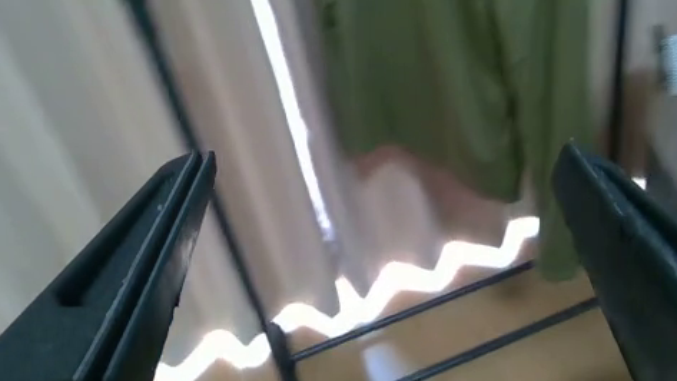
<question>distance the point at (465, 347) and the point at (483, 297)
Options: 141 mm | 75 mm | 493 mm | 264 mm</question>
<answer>141 mm</answer>
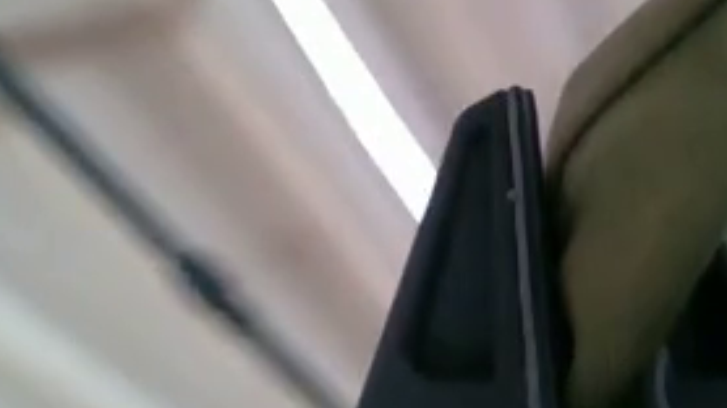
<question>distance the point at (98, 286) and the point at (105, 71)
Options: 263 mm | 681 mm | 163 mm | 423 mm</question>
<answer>263 mm</answer>
